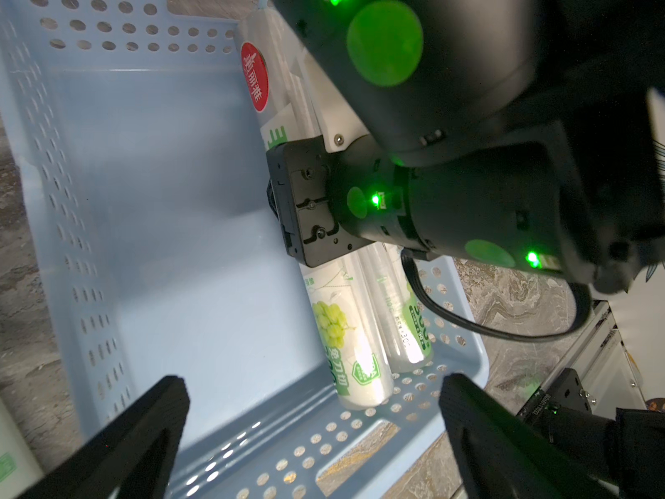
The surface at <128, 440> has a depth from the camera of 65 mm.
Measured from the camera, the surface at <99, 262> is 182 mm away.
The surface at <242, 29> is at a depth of 197 mm.
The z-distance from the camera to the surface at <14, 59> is 126 mm.
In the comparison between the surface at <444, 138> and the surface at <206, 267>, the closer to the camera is the surface at <444, 138>.
